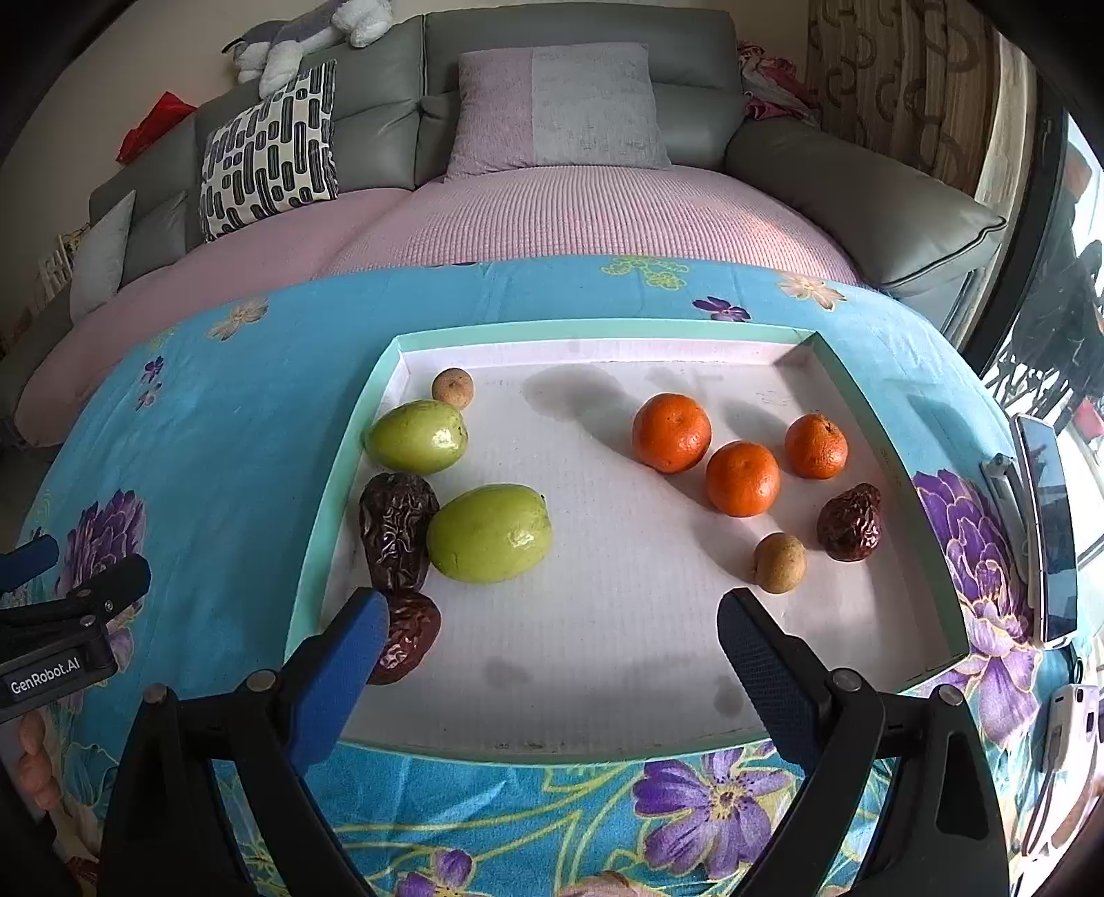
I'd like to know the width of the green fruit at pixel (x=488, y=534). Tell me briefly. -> 49 millimetres or so.
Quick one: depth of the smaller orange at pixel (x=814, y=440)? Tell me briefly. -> About 187 millimetres from the camera.
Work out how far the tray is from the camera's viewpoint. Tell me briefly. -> I'd estimate 159 millimetres.
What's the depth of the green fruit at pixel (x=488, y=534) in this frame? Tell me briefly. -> It's about 154 millimetres away.
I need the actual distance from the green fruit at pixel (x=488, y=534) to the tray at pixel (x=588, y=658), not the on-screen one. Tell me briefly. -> Best guess: 65 millimetres.
